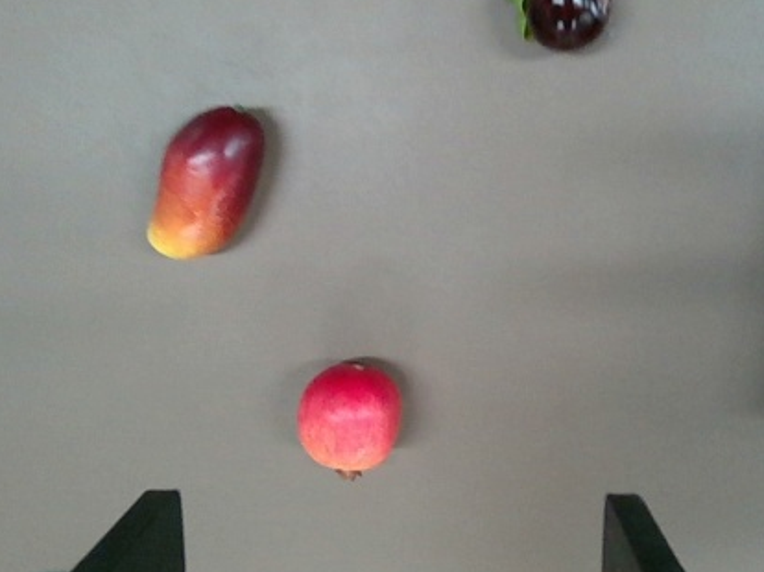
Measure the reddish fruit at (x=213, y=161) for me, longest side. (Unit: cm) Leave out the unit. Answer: 11.0
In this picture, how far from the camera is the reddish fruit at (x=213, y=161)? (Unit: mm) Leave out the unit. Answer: 489
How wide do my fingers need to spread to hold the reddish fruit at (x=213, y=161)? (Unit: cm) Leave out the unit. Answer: 6.3
